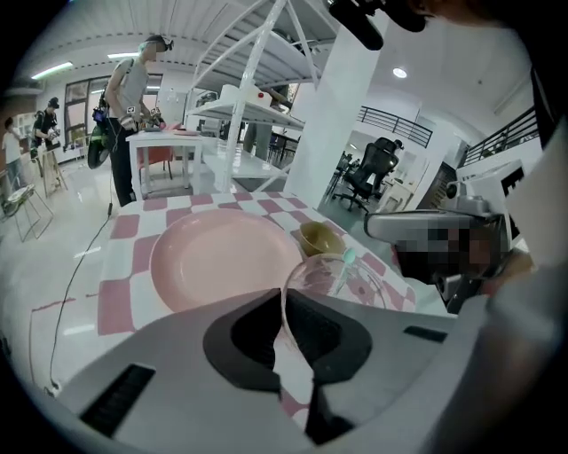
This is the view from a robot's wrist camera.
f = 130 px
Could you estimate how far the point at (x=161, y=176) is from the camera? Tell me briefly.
It's roughly 1.652 m from the lens.

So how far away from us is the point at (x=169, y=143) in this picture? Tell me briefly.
Close to 0.694 m.

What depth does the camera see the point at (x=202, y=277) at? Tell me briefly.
Estimated at 0.186 m.

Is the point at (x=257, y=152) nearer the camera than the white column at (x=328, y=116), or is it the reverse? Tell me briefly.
That's the white column at (x=328, y=116).

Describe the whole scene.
A gripper reaches over a table with a pink and white checkered cloth, holding a pink plate, a small brownish bowl and a clear bowl. Behind it is a bright indoor space with white shelving, a column and a black office chair. A few people stand on the left, near other tables and stands.

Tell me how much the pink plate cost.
I can't tell what the plate cost from a photo.

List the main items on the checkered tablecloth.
Pink plate, brownish bowl, clear bowl

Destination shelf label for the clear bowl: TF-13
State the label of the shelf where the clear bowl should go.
TF-13

